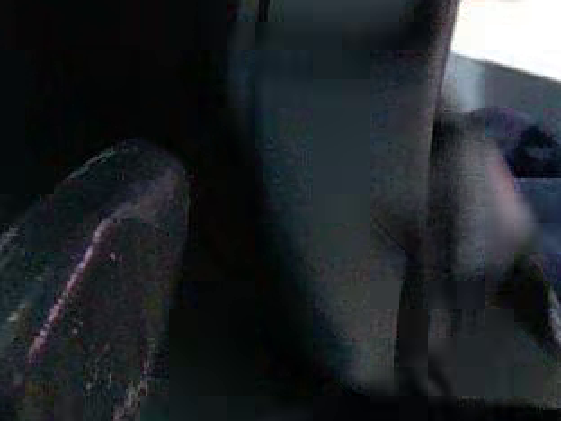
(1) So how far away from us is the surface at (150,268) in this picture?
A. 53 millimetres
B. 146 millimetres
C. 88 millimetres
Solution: C
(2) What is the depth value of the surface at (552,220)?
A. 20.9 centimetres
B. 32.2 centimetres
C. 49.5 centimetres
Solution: B
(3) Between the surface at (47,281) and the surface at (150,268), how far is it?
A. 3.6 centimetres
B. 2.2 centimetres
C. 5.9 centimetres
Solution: B
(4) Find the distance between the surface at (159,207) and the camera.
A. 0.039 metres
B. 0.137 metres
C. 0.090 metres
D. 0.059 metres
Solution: C
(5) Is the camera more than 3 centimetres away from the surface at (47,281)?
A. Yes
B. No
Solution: A
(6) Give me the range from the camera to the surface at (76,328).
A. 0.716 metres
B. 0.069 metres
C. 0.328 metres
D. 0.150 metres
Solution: B
